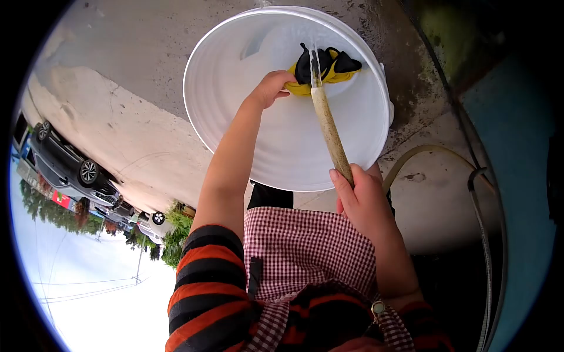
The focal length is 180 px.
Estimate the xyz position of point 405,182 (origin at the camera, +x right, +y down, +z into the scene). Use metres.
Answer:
(0.617, 0.015, 0.777)

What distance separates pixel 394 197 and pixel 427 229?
1.49 metres

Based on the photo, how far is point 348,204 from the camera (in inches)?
8.74

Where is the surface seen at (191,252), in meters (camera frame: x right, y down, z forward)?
(-0.103, 0.080, 0.166)

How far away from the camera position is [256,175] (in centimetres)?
35.0

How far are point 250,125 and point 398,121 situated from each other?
0.51 meters

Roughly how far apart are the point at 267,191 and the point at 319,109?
302mm

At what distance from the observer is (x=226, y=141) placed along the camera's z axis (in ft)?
0.88

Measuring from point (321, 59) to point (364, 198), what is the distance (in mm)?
377

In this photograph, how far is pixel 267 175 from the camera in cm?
34.4

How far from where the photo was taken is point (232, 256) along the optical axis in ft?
0.59

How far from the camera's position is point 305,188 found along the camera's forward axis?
12.75 inches

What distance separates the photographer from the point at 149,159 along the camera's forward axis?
60.23 inches

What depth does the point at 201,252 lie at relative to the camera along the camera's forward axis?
16.4 cm

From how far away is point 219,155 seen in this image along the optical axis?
26.2 cm

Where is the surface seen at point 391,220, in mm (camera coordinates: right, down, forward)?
(136, 52, 199)
